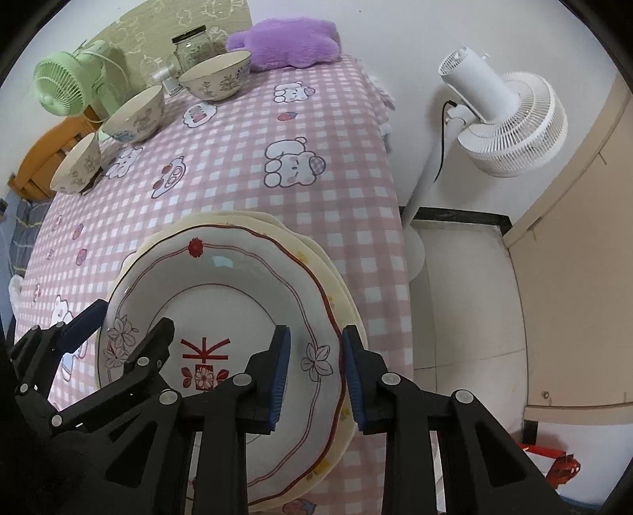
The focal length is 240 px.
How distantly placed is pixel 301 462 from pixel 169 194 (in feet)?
0.927

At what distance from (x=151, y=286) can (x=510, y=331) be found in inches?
47.48

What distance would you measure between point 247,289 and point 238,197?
0.123 m

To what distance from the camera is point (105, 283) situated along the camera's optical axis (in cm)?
20.0

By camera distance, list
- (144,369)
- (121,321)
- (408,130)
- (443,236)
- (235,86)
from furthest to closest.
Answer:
(443,236)
(408,130)
(235,86)
(121,321)
(144,369)

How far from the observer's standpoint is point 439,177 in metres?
0.756

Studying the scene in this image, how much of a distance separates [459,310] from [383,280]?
88.7 centimetres

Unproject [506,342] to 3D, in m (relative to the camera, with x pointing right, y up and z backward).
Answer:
(0.840, -0.307, -0.786)

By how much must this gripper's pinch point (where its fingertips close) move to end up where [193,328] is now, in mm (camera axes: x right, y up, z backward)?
(-78, 0, -9)

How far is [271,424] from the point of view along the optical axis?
6.5cm

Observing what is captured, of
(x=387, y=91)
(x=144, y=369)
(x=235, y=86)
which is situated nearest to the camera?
(x=144, y=369)

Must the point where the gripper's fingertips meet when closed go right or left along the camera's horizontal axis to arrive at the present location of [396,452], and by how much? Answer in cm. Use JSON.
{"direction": "right", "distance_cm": 2.1}

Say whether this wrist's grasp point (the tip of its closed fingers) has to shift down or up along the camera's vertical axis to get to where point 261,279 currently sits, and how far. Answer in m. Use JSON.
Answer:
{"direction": "up", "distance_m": 0.032}

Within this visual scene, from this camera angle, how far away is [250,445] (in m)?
0.110

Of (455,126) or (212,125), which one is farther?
(455,126)

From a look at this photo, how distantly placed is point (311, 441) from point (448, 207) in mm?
1067

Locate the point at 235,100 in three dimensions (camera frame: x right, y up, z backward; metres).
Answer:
(-0.125, 0.271, -0.304)

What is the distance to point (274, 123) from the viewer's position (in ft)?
0.873

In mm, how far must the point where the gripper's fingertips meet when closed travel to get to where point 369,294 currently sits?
65

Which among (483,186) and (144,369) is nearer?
(144,369)

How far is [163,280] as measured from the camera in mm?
139

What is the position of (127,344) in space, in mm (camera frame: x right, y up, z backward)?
(-129, -50, -126)

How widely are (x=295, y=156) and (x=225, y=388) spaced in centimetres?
23.0

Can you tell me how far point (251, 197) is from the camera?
0.719ft

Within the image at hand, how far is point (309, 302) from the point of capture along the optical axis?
116 millimetres

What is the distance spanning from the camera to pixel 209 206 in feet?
0.723

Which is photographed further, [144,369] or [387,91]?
[387,91]
